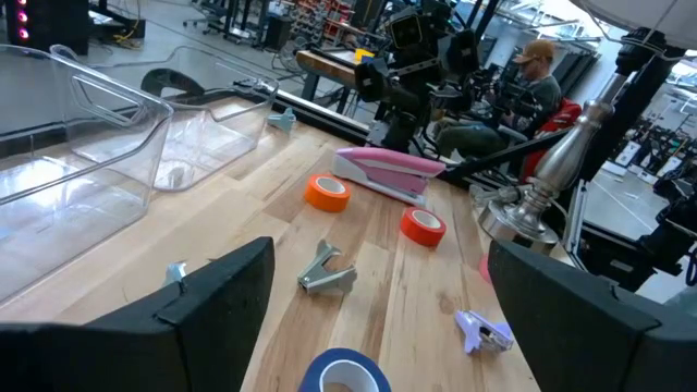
In the photo, the purple staple remover at (487, 335) is found to the right of the gripper.
In the wrist camera image, the vertical offset of the purple staple remover at (487, 335) from the gripper's pointing line is 183 mm down.
The forward offset of the purple staple remover at (487, 335) from the gripper's fingertips along the gripper's pointing direction is 174 mm.
